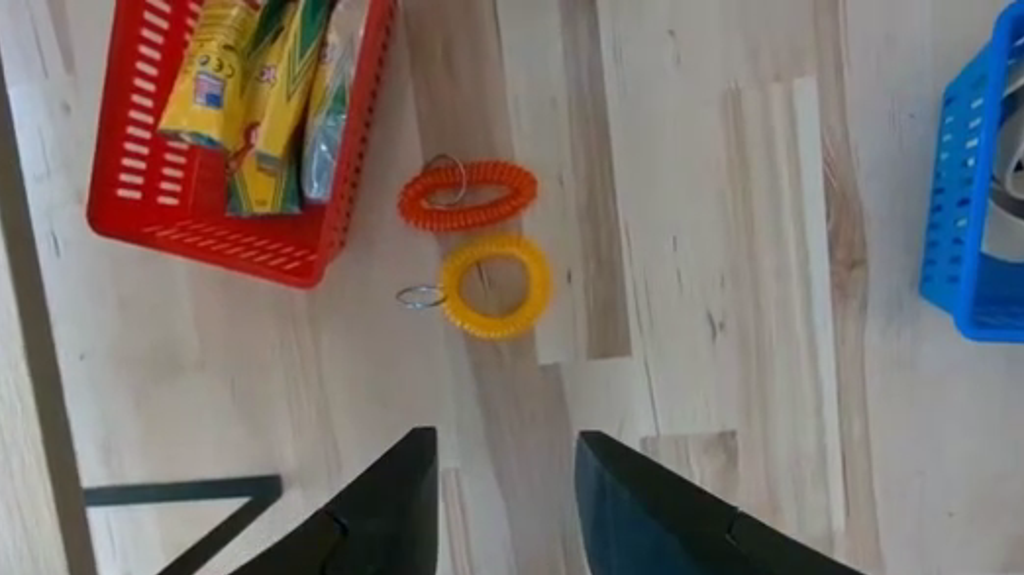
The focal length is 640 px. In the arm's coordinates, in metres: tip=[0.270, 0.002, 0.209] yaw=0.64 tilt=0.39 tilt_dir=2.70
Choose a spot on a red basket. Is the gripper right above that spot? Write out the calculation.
Red basket: at (238, 118)
Going straight down, the gripper lands at: (552, 396)
Error right in the image ≈ -0.132 m
Error up in the image ≈ 0.124 m
Image right, in the arm's axes = (cos(yaw), sin(yaw)) = (cos(0.64), sin(0.64)) = (0.802, 0.597)
Image up, in the arm's axes = (-sin(yaw), cos(yaw)) = (-0.597, 0.802)
Move = error right × image right + error up × image up = -0.132 × (0.802, 0.597) + 0.124 × (-0.597, 0.802) = (-0.180, 0.021) m
Target = tip + move = (0.270, 0.002) + (-0.180, 0.021) = (0.090, 0.023) m
Length of the move = √((-0.180)² + 0.021²) = 0.181 m
Lined up (within 0.02 m)? 0.181 ≥ 0.02, so no
